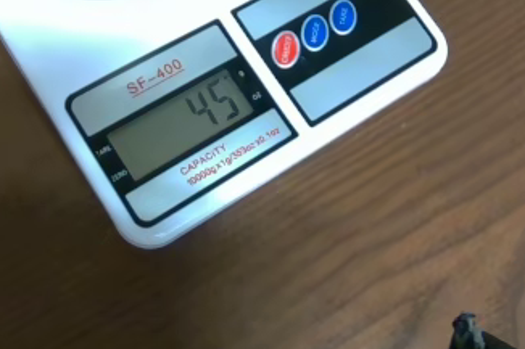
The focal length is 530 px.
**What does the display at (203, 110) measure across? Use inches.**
0.7 in.

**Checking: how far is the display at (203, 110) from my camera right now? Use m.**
0.191 m.

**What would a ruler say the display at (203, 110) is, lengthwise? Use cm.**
5.0 cm.

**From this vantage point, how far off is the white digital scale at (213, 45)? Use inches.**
7.8 in.

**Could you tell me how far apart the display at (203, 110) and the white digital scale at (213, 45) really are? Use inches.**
1.0 in.

